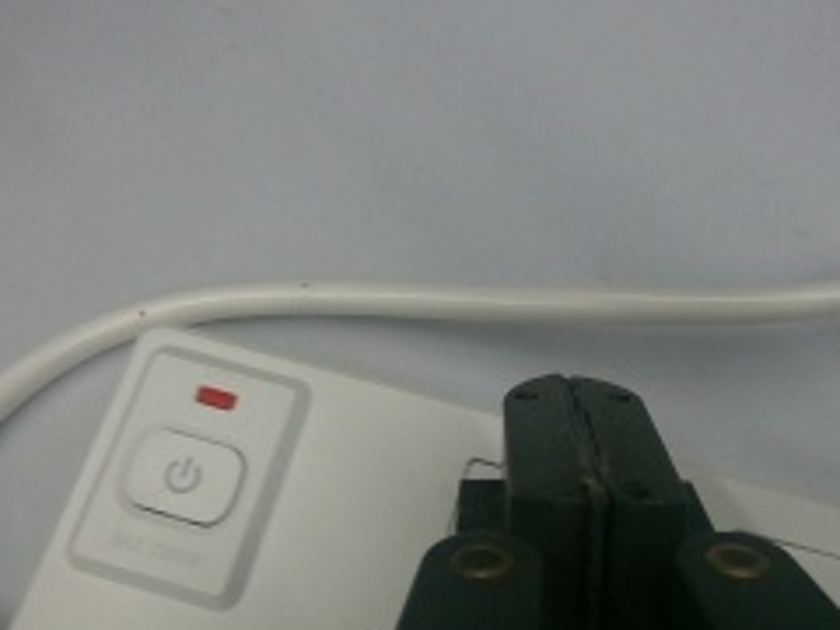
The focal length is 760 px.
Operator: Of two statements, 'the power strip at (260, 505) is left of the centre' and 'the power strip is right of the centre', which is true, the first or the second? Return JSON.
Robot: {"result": "the first"}
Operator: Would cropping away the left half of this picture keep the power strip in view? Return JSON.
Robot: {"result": "no"}
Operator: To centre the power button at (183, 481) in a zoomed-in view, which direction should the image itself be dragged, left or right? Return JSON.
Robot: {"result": "right"}
